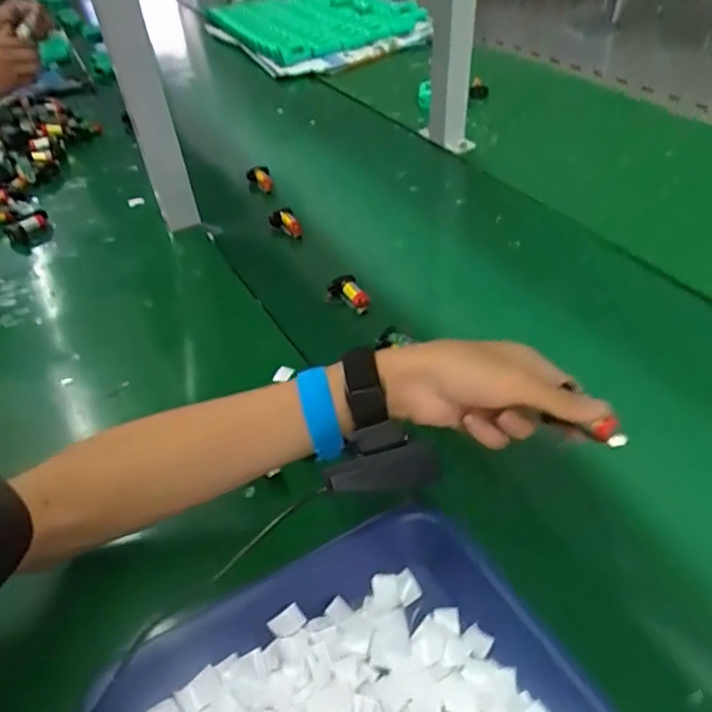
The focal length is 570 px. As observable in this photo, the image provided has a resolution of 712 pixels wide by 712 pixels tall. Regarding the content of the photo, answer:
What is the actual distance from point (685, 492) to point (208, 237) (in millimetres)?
645

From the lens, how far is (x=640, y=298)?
0.657 metres

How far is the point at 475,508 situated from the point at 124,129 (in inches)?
36.78

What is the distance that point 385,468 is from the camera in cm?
34.5

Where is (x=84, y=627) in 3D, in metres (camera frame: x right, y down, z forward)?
(-0.198, 0.198, 0.414)

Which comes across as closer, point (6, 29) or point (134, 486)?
point (134, 486)

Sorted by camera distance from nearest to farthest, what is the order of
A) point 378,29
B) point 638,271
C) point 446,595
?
point 446,595 → point 638,271 → point 378,29

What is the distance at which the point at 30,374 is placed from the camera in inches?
21.05

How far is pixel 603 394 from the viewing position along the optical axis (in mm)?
703

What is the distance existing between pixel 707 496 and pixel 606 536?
12.2 centimetres

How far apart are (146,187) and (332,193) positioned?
0.392 meters

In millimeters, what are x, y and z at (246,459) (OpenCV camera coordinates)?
(-71, 67, 366)

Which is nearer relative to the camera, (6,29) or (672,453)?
(672,453)

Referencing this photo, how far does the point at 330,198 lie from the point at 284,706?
0.922 m

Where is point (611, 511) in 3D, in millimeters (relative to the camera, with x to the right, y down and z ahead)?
(306, 186, 677)

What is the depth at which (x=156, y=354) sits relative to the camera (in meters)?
0.654

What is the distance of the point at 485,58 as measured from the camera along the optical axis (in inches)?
38.88

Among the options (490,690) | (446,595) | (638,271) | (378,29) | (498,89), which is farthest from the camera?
(378,29)

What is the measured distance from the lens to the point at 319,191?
1.083 metres

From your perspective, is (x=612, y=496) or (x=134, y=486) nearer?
(x=134, y=486)

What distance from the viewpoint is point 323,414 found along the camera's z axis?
0.366m

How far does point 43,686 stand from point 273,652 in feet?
0.599

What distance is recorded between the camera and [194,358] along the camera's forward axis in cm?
66.5
